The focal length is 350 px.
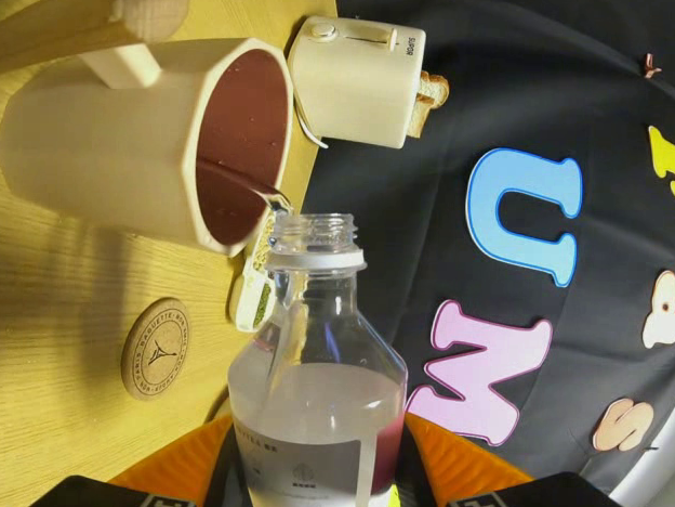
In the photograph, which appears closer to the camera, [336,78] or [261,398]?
[261,398]

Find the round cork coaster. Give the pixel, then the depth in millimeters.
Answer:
[155, 349], 219 millimeters

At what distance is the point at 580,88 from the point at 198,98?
42.57 inches

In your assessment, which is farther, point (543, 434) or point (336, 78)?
point (543, 434)

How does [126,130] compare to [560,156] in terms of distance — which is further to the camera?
[560,156]

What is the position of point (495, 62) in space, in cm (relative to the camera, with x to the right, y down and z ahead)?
(41.4, -57.3, 72.8)

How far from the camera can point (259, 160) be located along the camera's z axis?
14.4 centimetres

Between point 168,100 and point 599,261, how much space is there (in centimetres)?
89.0

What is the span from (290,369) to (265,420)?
0.065 feet

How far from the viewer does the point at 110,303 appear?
173 millimetres

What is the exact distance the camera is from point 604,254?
26.38 inches

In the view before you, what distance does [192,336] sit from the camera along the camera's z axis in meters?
0.274

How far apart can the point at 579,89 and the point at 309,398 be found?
1.090m

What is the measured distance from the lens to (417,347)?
26.36 inches

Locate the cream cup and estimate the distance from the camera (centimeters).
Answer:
(111,140), 7.6 centimeters

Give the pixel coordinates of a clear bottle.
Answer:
[317, 382]

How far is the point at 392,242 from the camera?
27.34 inches

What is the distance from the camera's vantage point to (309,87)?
1.192 feet

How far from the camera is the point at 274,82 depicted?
122 mm

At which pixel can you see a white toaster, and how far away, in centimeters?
(358,79), 33.9 centimeters

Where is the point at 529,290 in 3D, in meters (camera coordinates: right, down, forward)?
(0.407, 0.086, 0.670)
